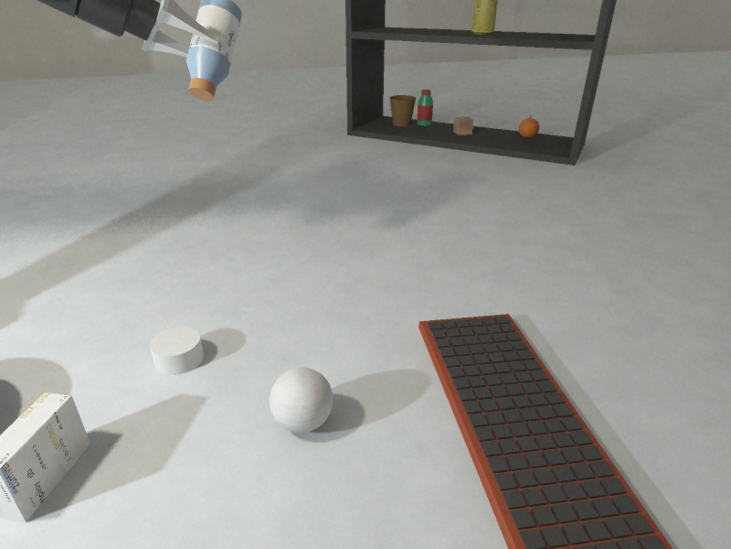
Let me check the distance from the bottle at (210, 54) to the keyboard at (532, 443). (Unit: centimetres) Number only.
56.0
Give me the depth of the bottle at (210, 54). (Unit: centimetres) Number only.
58.9
which one is more distant the ball at (301, 400) or the cap at (176, 350)
cap
Who is nearer to the camera, point (605, 423) or point (185, 195)?
point (605, 423)
Say the depth of the keyboard at (532, 443). (Unit: centimetres) Number only.
49.8
For point (16, 134) and point (270, 403), whose distance to the camera is larger?
point (16, 134)
